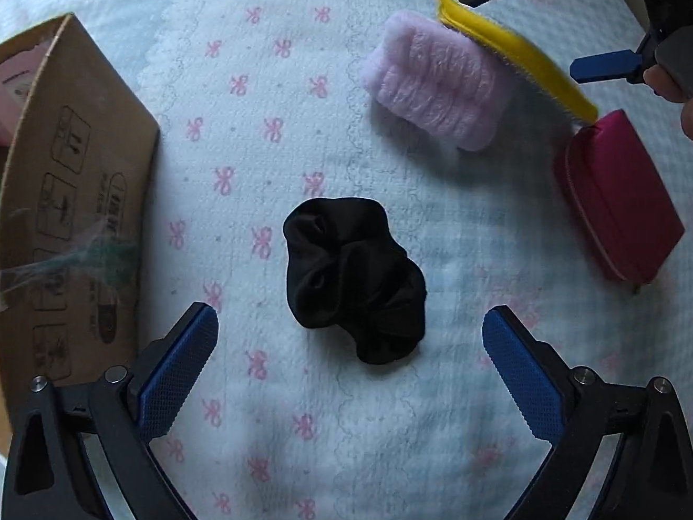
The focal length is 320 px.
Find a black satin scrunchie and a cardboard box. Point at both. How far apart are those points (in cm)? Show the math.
Black satin scrunchie: at (352, 279), depth ≈ 11.3 cm
Cardboard box: at (75, 165), depth ≈ 9.1 cm
Offset across the image ≈ 11.7 cm
Depth offset = 11.3 - 9.1 = 2.2 cm
Distance = √(offset across the image² + depth offset²) = √(11.7² + 2.2²) = 11.9 cm
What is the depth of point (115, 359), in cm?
11.4
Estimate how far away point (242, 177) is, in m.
0.161
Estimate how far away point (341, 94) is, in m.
0.176
